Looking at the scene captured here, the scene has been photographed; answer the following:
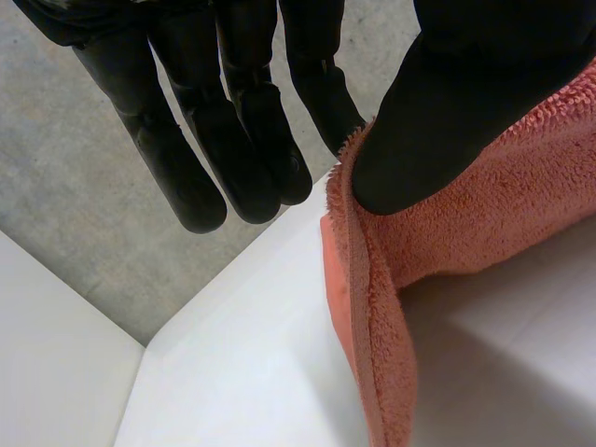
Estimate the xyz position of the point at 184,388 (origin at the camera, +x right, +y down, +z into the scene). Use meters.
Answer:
(-0.125, 0.182, 0.399)

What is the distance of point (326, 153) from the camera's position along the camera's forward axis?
70.1 centimetres

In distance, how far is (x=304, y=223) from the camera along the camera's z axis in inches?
21.69

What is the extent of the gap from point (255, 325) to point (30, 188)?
18.57 inches

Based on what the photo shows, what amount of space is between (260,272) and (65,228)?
0.363m

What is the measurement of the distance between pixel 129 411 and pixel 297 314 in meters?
0.302

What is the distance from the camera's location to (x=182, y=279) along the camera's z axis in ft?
2.226

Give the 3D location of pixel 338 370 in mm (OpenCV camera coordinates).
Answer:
(27, 98, 243)

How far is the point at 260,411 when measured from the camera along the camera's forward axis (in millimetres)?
268

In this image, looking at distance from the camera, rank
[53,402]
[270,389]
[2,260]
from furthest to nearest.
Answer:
[2,260]
[53,402]
[270,389]

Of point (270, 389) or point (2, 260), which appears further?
point (2, 260)

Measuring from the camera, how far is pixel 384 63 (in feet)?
2.291

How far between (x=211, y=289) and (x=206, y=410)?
0.318 m

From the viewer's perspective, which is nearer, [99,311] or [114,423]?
[114,423]

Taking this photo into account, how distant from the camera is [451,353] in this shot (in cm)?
18.4

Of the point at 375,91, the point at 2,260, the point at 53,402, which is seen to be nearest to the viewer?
the point at 53,402

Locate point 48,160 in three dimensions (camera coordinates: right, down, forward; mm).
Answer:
(-408, -104, 594)

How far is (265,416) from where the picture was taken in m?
0.258

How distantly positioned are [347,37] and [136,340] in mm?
682

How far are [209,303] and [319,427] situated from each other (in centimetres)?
39.1

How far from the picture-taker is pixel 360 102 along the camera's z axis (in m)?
0.700

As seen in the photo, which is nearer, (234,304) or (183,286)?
(234,304)

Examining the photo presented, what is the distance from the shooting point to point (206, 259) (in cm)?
68.2
